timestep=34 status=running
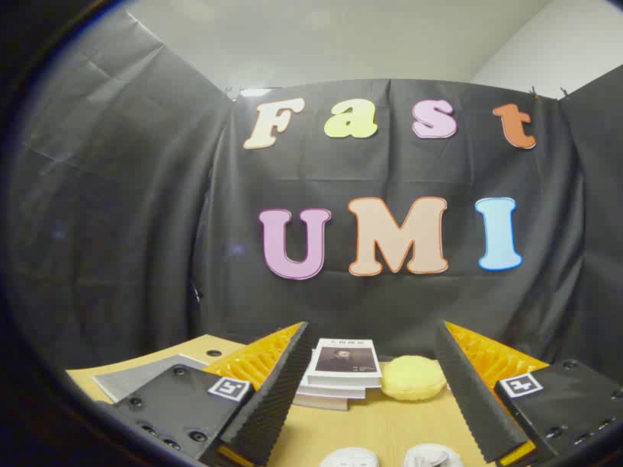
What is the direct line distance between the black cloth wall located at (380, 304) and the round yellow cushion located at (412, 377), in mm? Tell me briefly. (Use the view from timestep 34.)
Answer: 445 millimetres
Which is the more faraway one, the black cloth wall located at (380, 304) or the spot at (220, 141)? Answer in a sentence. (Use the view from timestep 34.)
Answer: The spot at (220, 141), it's more distant.
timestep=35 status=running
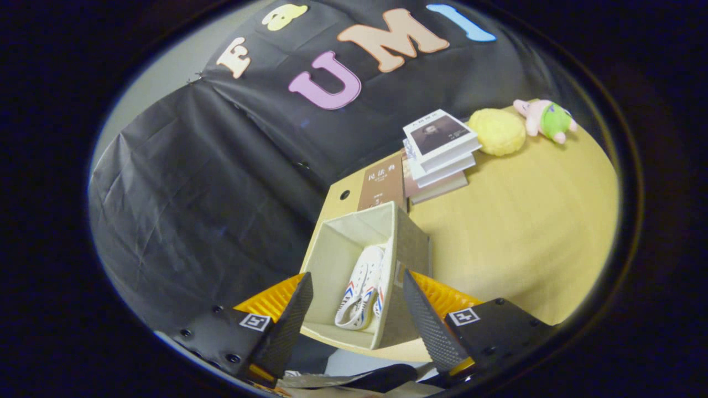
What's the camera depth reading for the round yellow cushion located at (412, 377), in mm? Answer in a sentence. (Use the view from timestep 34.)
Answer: I'd estimate 447 millimetres.
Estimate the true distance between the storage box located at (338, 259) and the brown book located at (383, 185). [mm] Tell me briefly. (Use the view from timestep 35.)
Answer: roughly 308 millimetres
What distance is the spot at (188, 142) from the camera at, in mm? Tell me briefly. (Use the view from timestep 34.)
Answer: 1080 millimetres, roughly.
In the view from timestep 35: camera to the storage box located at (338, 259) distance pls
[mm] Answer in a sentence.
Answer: It's 418 millimetres away.
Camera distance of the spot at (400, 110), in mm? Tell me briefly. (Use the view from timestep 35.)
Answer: Roughly 703 millimetres from the viewpoint.
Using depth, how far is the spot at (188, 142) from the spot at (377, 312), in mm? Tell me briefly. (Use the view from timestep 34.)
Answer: approx 1248 millimetres
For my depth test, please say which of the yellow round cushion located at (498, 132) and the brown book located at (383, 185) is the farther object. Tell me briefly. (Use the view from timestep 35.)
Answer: Looks like the brown book.
